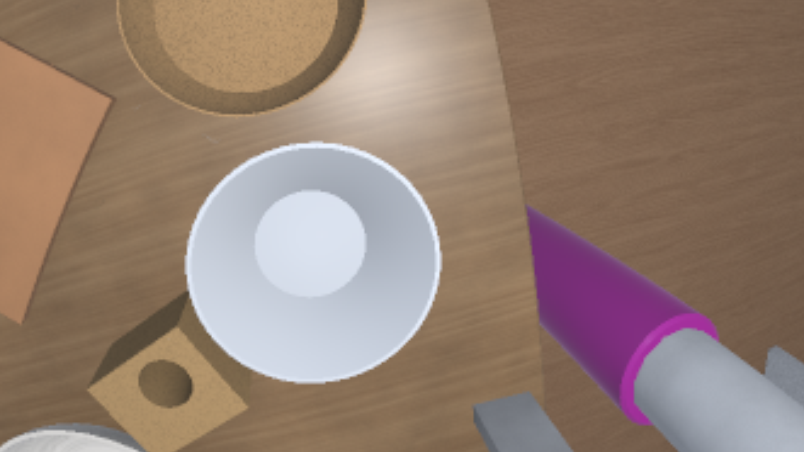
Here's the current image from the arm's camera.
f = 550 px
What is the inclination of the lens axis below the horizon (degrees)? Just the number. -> 70
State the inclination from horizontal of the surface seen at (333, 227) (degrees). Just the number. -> 0
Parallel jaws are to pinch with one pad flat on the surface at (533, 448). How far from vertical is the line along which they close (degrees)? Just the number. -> 90
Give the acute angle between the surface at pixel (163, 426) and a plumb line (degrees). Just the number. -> 90
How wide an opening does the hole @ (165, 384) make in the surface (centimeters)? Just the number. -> 2.7
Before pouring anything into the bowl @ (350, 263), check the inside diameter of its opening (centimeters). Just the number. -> 11.1
